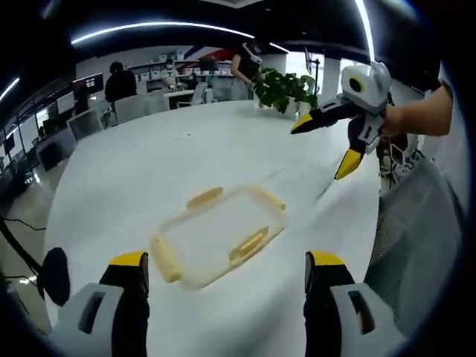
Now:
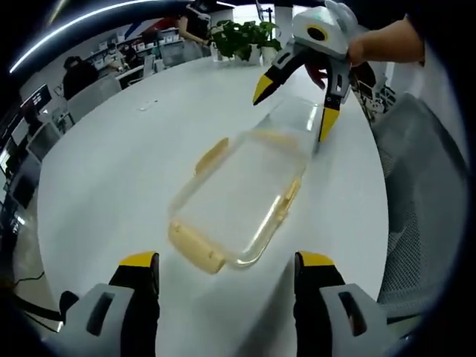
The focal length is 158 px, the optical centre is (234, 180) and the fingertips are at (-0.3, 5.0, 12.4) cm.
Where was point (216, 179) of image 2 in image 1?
[202, 218]
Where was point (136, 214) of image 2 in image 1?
[135, 221]
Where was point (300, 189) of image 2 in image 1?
[268, 246]
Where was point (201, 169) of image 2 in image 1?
[191, 207]
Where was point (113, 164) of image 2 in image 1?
[134, 175]
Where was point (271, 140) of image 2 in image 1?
[263, 199]
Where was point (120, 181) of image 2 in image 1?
[134, 191]
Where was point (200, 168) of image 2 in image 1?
[191, 206]
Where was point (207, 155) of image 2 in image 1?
[199, 197]
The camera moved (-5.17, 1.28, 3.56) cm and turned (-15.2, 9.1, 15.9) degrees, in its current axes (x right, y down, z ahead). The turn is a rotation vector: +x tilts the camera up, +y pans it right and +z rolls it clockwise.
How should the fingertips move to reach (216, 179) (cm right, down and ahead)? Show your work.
In image 1: (202, 218)
Lens distortion: small
Corrected for the turn = (202, 218) rotated by (15.2, -9.1, -15.9) degrees = (183, 187)
Parallax in x = 183 − 216 = -33 px
Pixels from centre = 183 − 234 = -51 px
Depth = (focal length × move right − pixels from centre × move ahead) / parallax = (158 × (-5.17) − (-51) × 3.56) / (-33) = (-816.86 − (-181.56)) / (-33) = -635.3 / (-33) = 19.3 cm
Right of the camera = (x − centre x) × depth / focal length = (216 − 234) × 19.3 / 158 = -2.2 cm
Down from the camera = (y − centre y) × depth / focal length = (179 − 180) × 19.3 / 158 = -0.1 cm
From the fingertips = (right, down, depth) − fingertips = (-2.2, -0.1, 19.3) − (-0.3, 5.0, 12.4) = (-1.9, -5.1, 6.9) cm
Would the fingertips close on that exact spot? no
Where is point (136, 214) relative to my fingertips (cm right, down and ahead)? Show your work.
In image 1: (135, 221)
Lens distortion: too large to triangulate
Depth by eye ≈ 16.4 cm
Right of the camera ≈ -12.1 cm
Down from the camera ≈ 4.2 cm
From the fingertips = (right, down, depth) − fingertips = (-12.1, 4.2, 16.4) − (-0.3, 5.0, 12.4) = (-11.8, -0.8, 4.0) cm
Would the fingertips close on that exact spot? no
